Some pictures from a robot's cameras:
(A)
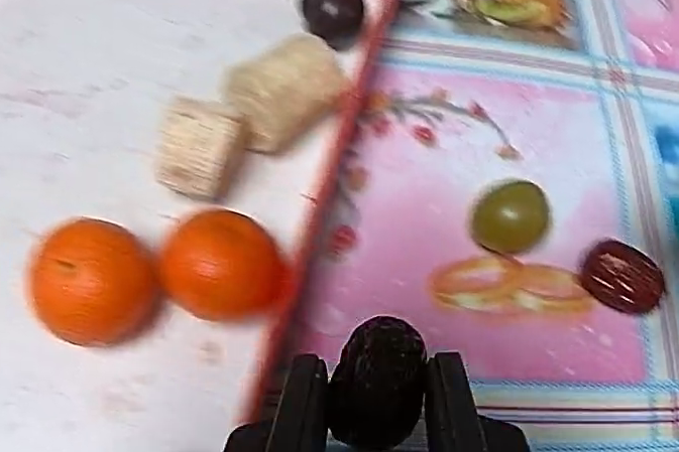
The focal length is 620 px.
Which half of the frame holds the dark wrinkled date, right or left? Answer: right
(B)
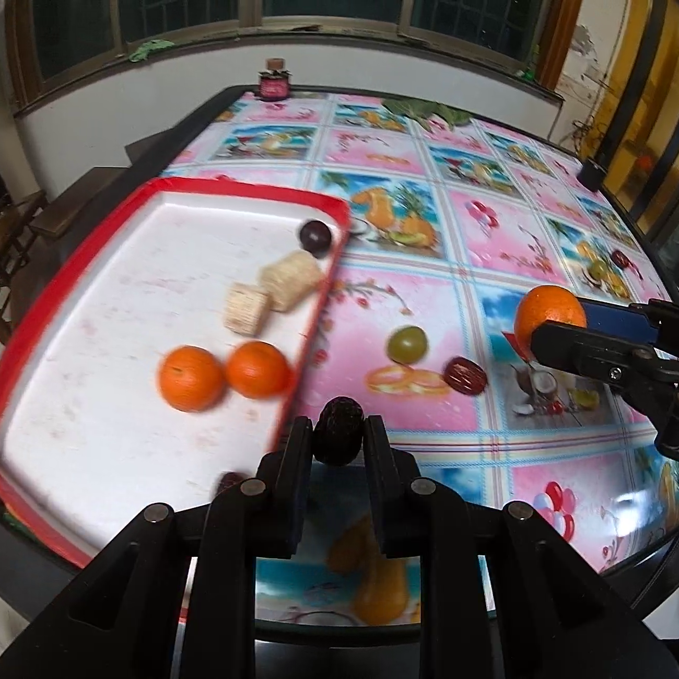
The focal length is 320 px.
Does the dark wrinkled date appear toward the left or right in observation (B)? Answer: right
